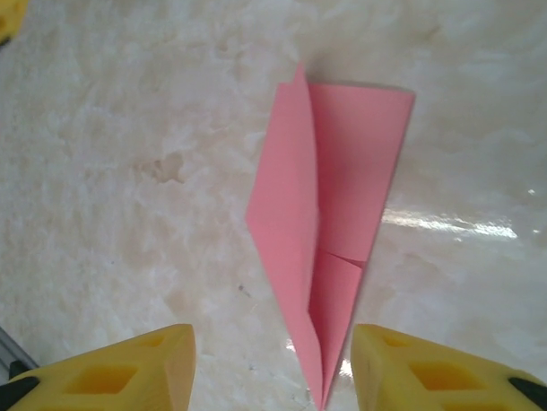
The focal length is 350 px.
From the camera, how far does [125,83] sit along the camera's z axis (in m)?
0.350

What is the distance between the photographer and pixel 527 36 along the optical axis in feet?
0.522

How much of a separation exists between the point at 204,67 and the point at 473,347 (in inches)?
10.26

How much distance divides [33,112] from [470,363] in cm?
58.1

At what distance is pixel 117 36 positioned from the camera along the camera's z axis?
14.30 inches

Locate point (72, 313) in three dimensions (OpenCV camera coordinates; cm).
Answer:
(-23.1, 12.4, 39.9)

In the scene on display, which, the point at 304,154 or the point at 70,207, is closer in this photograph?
the point at 304,154

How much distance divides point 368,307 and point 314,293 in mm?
34

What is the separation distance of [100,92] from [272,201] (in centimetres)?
26.1

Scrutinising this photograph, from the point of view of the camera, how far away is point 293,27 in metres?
0.234

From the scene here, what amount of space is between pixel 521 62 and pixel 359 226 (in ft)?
0.357

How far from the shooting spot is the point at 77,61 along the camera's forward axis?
0.413 metres

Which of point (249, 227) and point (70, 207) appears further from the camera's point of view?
point (70, 207)

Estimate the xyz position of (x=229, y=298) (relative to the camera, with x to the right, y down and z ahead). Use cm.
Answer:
(-3.3, 6.8, 25.8)

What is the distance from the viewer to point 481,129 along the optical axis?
0.552ft

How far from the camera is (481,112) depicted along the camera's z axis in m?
0.168

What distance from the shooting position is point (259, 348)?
0.789 feet

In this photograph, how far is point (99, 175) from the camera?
1.225 ft

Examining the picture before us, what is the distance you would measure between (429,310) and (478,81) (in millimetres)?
116

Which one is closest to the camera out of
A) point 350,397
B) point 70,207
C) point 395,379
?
point 395,379

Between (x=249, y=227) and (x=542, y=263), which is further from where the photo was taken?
(x=249, y=227)

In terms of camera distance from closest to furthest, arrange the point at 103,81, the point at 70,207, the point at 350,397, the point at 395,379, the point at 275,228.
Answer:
1. the point at 395,379
2. the point at 350,397
3. the point at 275,228
4. the point at 103,81
5. the point at 70,207

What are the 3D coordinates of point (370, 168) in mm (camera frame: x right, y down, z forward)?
(55, -21, 199)
